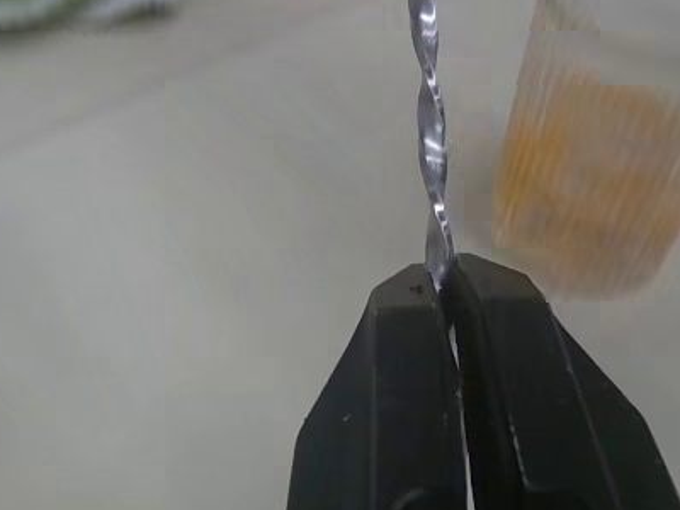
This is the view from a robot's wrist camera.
Relative to the camera, point <201, 45> is deeper than point <546, 315> by 25.4cm.
The additional distance from the camera to point <104, 121>, beyond point <645, 293>, is 6.8cm.
Ranking point <60, 45> and point <495, 396> by depth, the farther comes out as point <60, 45>.
Point <512, 400> appears at a camera distance of 6.4cm.
Point <512, 400> and point <60, 45> sit about 32.6cm from each other.
